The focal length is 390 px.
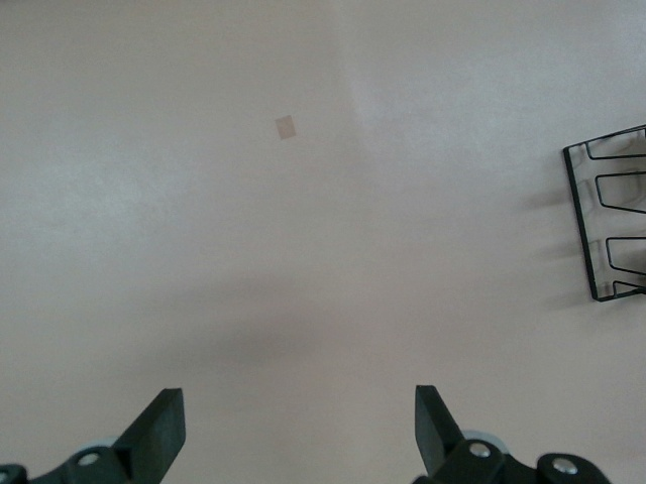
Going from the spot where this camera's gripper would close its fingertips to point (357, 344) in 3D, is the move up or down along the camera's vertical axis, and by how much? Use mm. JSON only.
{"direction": "down", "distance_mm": 88}

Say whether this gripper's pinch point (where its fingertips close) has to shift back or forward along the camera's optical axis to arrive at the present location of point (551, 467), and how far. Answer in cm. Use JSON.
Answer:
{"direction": "back", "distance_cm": 6.9}

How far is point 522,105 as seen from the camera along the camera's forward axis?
0.537m

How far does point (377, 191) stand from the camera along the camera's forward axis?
22.23 inches

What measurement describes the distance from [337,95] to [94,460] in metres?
0.528

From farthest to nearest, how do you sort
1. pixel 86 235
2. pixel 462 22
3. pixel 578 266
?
pixel 86 235 → pixel 578 266 → pixel 462 22

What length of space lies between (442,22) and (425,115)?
12.4 cm

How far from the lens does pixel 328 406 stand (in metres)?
0.615

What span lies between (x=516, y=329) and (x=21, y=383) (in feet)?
2.617

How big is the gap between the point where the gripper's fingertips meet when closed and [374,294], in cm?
43.0

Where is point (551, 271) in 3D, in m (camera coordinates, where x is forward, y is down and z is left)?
(0.566, 0.037, -0.329)

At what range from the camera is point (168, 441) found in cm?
13.5

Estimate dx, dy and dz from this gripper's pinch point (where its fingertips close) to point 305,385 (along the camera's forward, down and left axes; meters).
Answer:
(0.448, 0.157, 0.022)

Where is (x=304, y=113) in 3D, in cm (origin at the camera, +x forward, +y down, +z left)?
(55.6, -18.9, 3.1)

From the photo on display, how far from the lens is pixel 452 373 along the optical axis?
1.951 ft

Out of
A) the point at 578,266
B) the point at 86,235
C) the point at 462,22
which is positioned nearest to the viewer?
the point at 462,22

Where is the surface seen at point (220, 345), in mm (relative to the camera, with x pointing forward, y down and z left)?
(612, 155, 165)

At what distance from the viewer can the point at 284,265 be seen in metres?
0.588

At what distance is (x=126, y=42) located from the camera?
0.557 meters

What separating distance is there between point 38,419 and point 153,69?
60.2 centimetres

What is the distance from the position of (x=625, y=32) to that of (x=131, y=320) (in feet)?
2.678

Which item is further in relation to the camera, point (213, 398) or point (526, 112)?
point (213, 398)

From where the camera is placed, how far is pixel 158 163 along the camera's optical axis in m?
0.578

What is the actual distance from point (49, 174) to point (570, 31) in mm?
773

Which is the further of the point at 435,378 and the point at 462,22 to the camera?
the point at 435,378

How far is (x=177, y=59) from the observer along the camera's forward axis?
556 millimetres

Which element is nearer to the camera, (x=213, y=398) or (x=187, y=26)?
(x=187, y=26)
